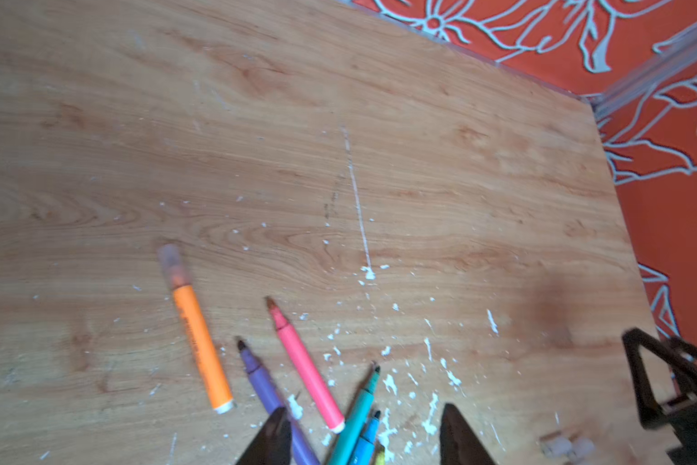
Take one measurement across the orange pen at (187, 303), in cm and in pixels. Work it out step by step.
Physical span ~ 13.6 cm
Edges: (166, 245), (226, 411)
Span in the image = sqrt((226 - 166)**2 + (411 - 245)**2) = 177 px
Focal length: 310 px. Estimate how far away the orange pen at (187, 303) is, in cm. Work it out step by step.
Depth = focal length * physical span / span in the image = 310 * 13.6 / 177 = 23.8 cm
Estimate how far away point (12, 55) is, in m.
0.256
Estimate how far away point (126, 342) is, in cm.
23.6
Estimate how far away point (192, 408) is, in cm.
24.2
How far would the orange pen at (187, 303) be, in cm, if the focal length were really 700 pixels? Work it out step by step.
Depth = focal length * physical span / span in the image = 700 * 13.6 / 177 = 53.8 cm
